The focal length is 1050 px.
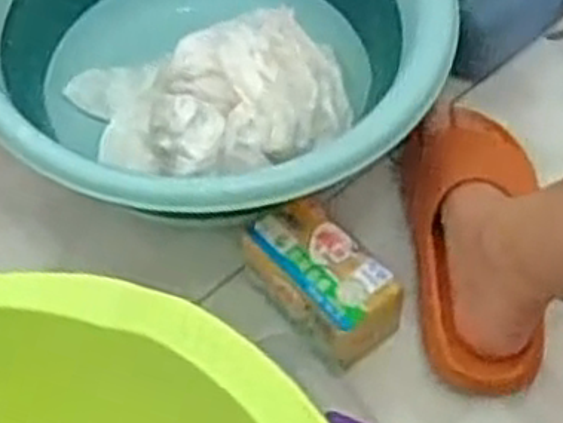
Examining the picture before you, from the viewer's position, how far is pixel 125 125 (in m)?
0.80

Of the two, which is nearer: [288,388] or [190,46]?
[288,388]

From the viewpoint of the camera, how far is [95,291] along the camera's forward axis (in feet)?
1.95

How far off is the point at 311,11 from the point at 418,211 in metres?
0.22

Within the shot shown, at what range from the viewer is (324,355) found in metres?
0.76

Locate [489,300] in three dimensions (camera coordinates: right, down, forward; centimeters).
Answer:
(13.9, 6.0, 70.6)

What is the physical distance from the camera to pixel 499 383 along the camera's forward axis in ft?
2.43

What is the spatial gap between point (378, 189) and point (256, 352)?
28.9 cm

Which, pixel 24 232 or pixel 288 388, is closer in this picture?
pixel 288 388

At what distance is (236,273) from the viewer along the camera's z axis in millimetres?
800

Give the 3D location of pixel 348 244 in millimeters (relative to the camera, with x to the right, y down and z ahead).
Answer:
(47, 23, 743)

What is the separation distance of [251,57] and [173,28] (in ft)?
0.54

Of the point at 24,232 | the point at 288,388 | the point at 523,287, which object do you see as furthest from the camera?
the point at 24,232

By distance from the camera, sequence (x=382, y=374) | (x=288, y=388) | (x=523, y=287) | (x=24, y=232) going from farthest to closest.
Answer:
(x=24, y=232)
(x=382, y=374)
(x=523, y=287)
(x=288, y=388)

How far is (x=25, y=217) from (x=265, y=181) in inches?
9.45

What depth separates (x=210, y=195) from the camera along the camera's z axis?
0.69 meters

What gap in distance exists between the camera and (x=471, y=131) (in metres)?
0.84

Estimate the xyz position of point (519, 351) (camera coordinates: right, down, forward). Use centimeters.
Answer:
(16.4, 9.6, 72.8)

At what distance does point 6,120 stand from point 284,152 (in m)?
0.20

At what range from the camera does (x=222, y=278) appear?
2.634 ft

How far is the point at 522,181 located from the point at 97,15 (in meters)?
0.38

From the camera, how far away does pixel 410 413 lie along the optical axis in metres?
0.75

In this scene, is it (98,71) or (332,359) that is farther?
(98,71)
